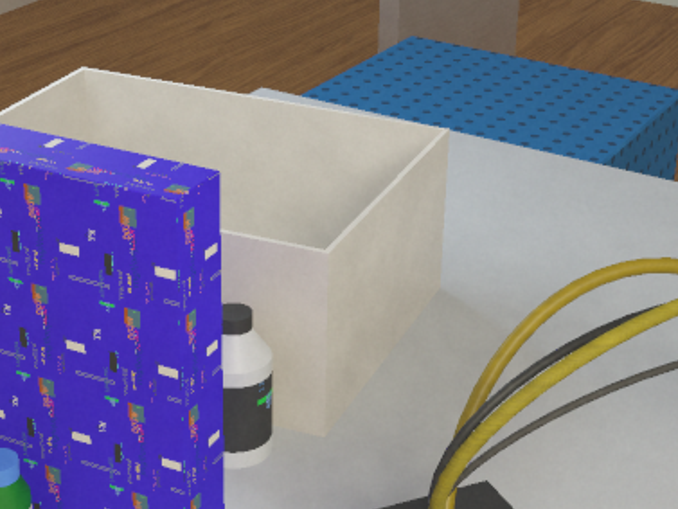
- need distance the box at (87, 335) to the bottle at (245, 389)
No need to be exact.
- 19 centimetres.
- Is the point at (328, 141) less than 73 centimetres from the camera? Return a boolean.
- False
- Work out how far the box at (87, 335) is from the camera's viewpoint. No need to be exact.
- 100 centimetres.
- distance from the point at (619, 488) to the point at (58, 475)? No need to be exact.
- 44 centimetres.
